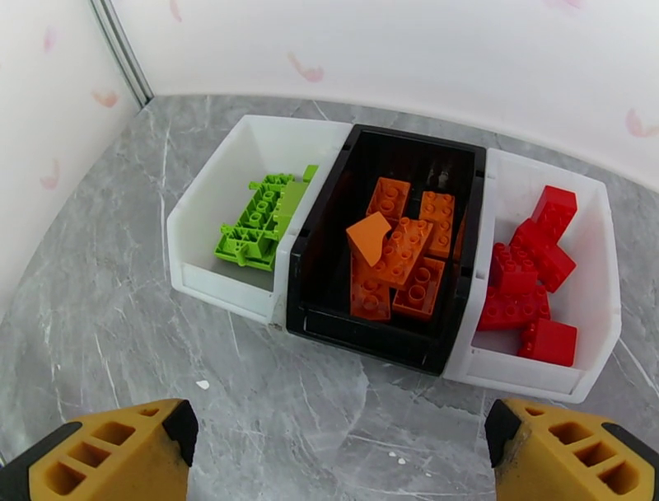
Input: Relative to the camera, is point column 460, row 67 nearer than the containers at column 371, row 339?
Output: No.
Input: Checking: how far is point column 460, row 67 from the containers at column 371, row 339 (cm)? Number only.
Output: 34.0
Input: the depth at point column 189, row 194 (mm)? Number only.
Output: 281
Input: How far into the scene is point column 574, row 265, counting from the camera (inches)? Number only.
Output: 9.6
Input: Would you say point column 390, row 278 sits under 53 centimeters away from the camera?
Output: Yes.
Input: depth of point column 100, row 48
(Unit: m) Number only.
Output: 0.452
